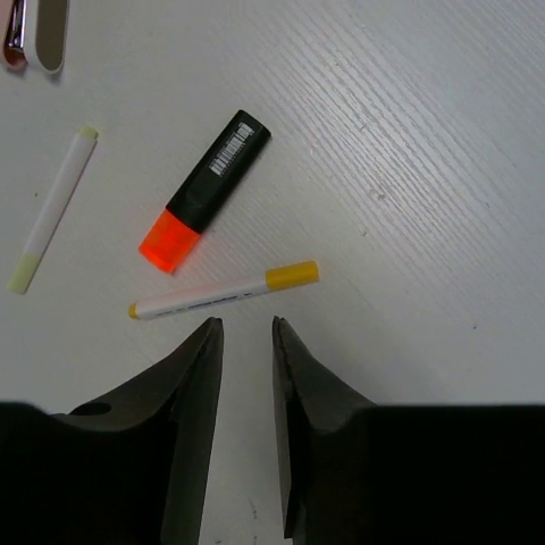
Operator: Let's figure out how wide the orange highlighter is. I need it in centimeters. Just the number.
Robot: 2.6
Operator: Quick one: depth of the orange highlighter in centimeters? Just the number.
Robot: 25.9
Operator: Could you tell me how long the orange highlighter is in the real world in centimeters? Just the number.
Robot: 10.4
